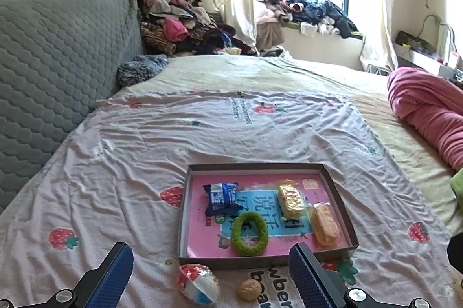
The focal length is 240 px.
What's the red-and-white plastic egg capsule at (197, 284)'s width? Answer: around 55 mm
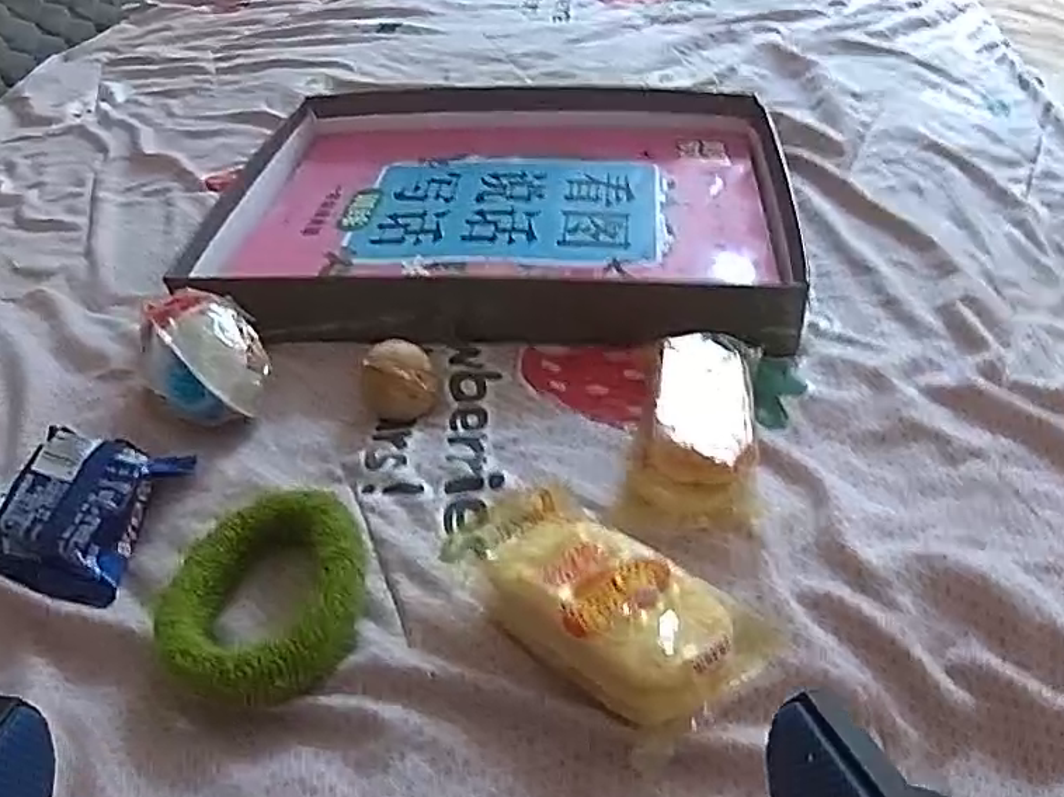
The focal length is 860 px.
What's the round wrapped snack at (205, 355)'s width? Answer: around 53 mm
